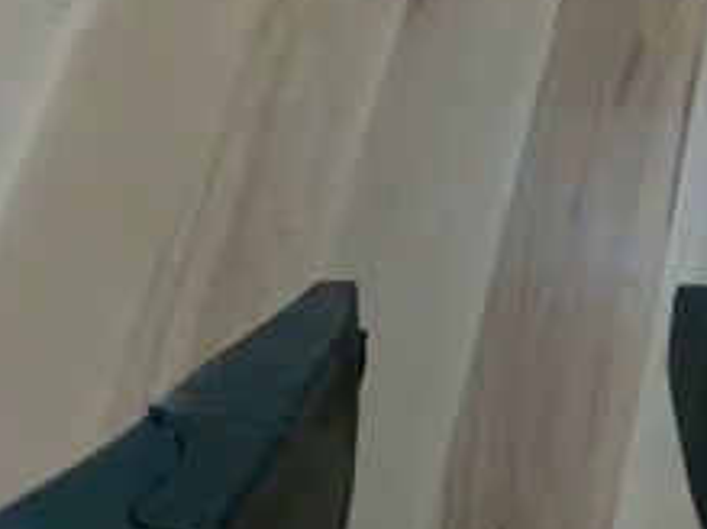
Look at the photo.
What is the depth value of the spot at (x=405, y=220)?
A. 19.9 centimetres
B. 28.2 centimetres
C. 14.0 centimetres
B
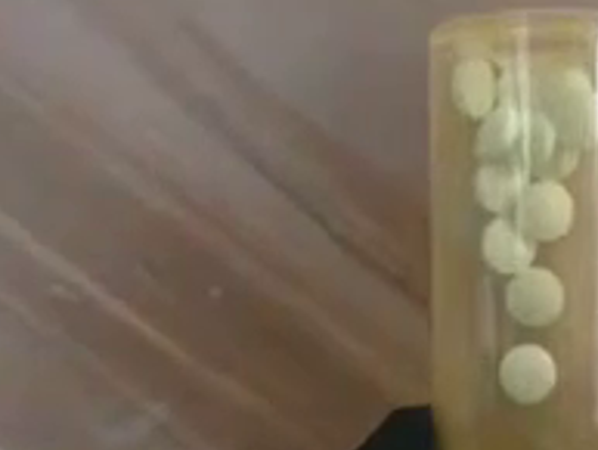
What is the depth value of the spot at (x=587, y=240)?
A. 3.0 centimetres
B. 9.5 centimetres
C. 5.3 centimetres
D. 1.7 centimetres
B
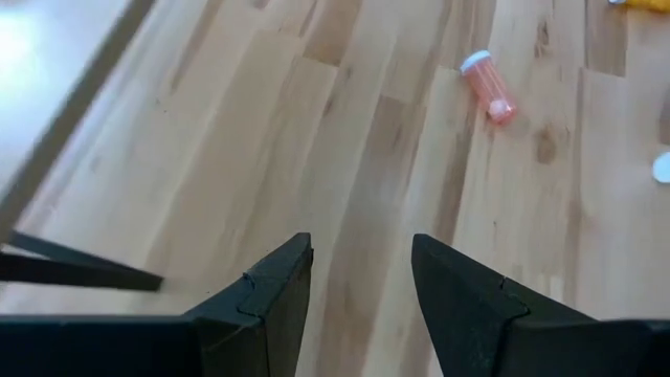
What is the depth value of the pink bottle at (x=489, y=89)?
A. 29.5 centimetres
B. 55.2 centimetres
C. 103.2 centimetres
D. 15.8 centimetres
A
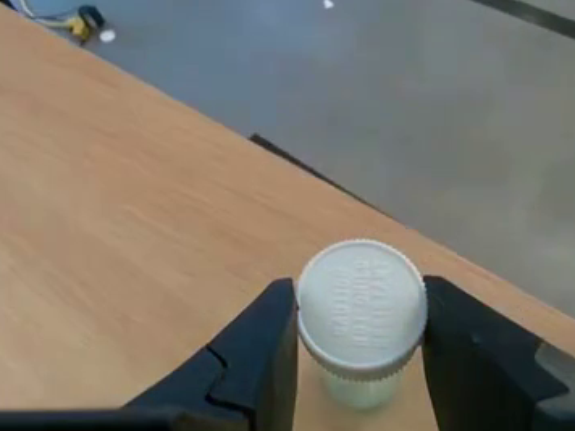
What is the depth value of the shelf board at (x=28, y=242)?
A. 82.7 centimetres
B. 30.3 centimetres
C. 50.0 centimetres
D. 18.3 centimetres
D
